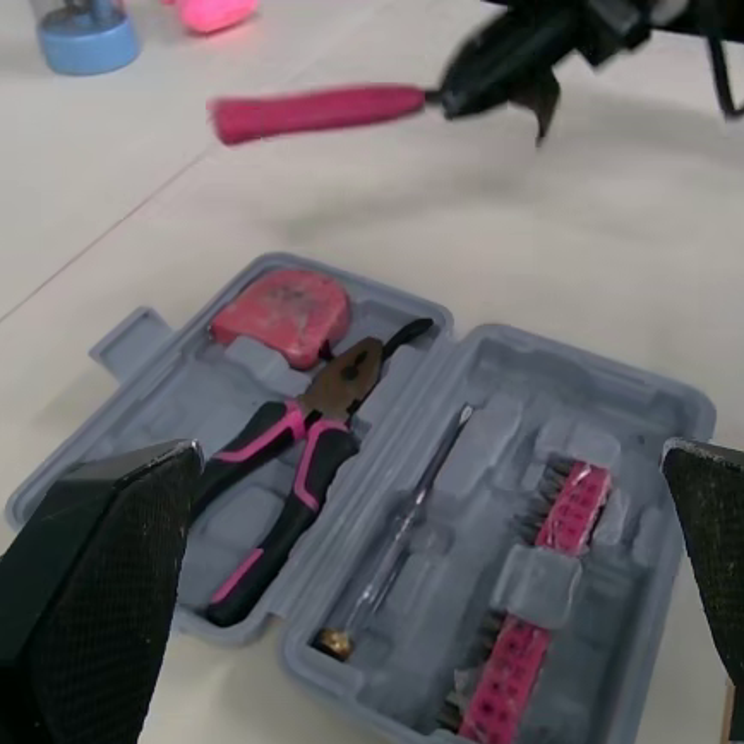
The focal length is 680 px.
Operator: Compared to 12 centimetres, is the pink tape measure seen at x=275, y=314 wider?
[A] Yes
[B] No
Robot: [B] No
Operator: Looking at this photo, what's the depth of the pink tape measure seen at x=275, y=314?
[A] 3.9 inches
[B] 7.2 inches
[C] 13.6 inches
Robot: [C] 13.6 inches
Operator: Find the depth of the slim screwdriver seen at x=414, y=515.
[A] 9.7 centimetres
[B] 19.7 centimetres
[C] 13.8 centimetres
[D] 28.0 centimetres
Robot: [D] 28.0 centimetres
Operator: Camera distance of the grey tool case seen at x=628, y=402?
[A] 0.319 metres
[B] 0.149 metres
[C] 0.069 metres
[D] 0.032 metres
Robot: [A] 0.319 metres
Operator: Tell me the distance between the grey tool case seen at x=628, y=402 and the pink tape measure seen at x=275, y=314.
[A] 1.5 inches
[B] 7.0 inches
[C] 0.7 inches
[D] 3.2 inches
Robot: [B] 7.0 inches
